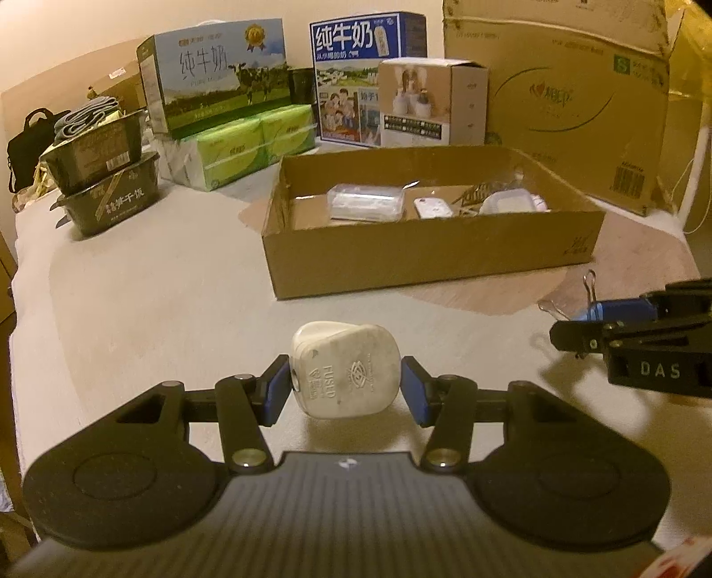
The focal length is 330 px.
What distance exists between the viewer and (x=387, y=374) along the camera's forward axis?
0.472ft

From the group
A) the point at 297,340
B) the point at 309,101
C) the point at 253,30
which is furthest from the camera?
the point at 309,101

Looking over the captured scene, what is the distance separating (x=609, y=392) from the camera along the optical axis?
0.589 feet

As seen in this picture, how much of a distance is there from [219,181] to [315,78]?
1.058ft

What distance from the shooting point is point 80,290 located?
31.7 centimetres

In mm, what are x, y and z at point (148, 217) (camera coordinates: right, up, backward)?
(-322, 104, -461)

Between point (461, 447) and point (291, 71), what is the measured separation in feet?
2.500

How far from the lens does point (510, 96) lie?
1.451 ft

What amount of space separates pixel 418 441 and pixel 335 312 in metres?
0.127

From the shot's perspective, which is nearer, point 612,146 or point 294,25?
point 612,146

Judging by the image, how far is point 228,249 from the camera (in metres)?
0.360

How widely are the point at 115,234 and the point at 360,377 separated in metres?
0.481

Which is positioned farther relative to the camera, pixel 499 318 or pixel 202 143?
pixel 202 143

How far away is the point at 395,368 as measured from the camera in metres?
0.145

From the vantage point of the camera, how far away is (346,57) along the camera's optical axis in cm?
53.8

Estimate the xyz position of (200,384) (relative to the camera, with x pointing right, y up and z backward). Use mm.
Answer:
(-106, -75, -216)

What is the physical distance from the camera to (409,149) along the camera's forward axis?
0.417 meters

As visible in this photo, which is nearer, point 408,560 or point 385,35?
point 408,560

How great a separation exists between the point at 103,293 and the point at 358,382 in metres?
0.336

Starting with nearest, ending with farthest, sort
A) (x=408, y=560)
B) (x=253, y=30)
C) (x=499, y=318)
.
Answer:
(x=408, y=560) < (x=499, y=318) < (x=253, y=30)

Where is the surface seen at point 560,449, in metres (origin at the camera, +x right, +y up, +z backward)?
(0.046, -0.036, -0.054)

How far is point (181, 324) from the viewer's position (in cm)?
26.6

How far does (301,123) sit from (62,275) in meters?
0.506
